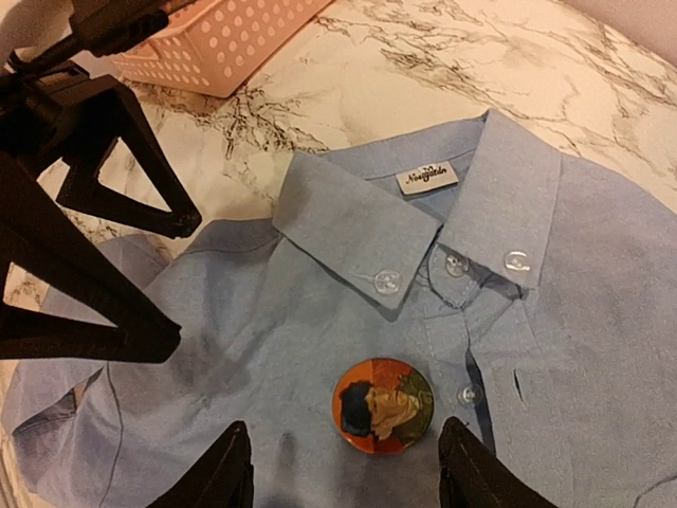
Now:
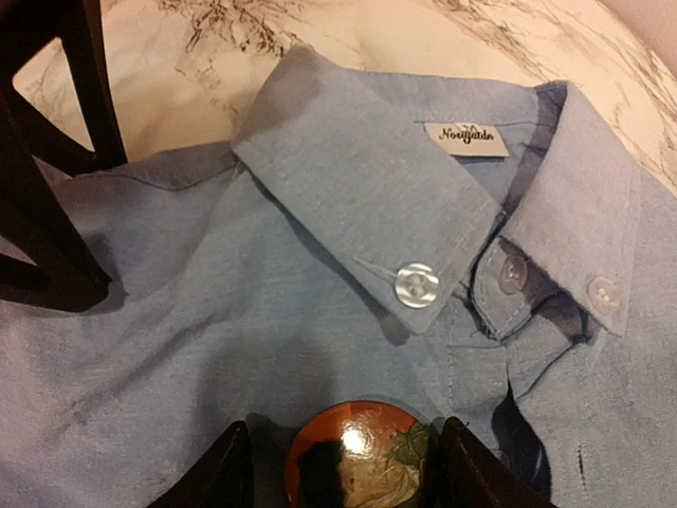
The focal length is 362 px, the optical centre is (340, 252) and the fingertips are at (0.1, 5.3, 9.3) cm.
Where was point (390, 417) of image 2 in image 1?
[395, 366]
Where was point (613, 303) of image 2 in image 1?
[524, 267]
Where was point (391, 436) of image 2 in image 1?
[398, 377]
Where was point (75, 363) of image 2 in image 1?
[201, 368]
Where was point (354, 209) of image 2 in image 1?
[348, 246]
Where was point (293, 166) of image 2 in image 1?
[310, 229]
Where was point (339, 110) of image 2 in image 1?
[329, 190]
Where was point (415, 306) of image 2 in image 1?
[386, 293]
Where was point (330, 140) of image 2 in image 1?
[327, 209]
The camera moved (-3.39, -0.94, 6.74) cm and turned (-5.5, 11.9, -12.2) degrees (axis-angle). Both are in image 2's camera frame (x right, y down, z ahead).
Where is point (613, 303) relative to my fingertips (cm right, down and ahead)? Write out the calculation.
In image 1: (524, 267)
Lens distortion: too large to triangulate
Depth ≈ 8.6 cm
Right of the camera ≈ 8.1 cm
Down from the camera ≈ 1.5 cm
Offset = (right, down, depth) − fingertips = (8.1, 1.5, 8.6) − (0.1, 5.3, 9.3) = (8.0, -3.8, -0.7) cm
Between the fingers? no
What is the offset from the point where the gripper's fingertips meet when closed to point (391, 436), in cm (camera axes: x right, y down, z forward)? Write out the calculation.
In image 1: (398, 377)
Lens distortion: large, but it has little effect on this depth
Without the rotation = (398, 377) rotated by (5.5, -11.9, 12.2) degrees = (299, 340)
Shift in y = 340 − 436 = -96 px
Pixels from centre = 340 − 252 = 88 px
Depth = (focal length × move down − pixels from centre × move ahead) / shift = (362 × (-0.94) − 88 × 6.74) / (-96) = (-340.28 − 593.12) / (-96) = -933.4 / (-96) = 9.7 cm
Right of the camera ≈ 1.5 cm
Down from the camera ≈ 5.5 cm
Offset = (right, down, depth) − fingertips = (1.5, 5.5, 9.7) − (0.1, 5.3, 9.3) = (1.4, 0.2, 0.4) cm
Between the fingers? yes
